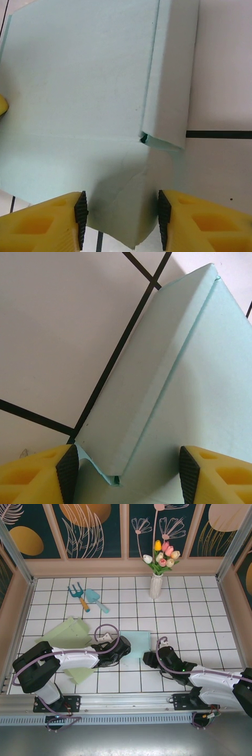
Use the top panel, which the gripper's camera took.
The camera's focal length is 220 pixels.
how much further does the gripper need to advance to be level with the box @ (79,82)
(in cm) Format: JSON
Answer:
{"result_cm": 4.8}
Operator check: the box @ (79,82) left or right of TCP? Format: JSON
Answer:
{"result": "left"}
